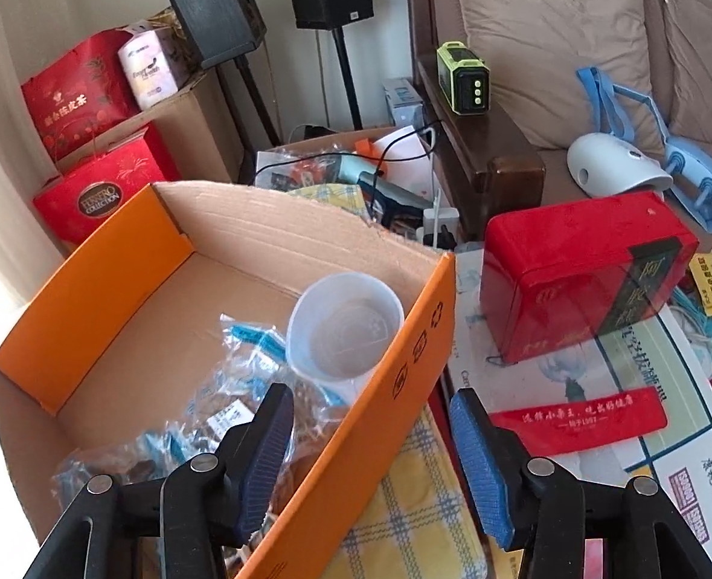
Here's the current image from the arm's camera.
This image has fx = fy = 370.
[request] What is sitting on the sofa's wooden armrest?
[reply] It is a small black and lime-green device that looks like a radio or speaker.
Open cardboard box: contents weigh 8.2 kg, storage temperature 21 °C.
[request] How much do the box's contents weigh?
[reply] 8.2 kg
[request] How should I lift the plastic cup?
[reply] Grip its rim gently, without squeezing hard.
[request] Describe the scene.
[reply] A cluttered living room is seen from above a gripper, with an open cardboard box in front holding plastic packets and a translucent cup. A shiny red box sits on a table to the right, near a sofa with cushions. Red gift packages and black speakers on stands are in the background.
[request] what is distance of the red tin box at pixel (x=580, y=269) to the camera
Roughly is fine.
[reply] 23 cm.
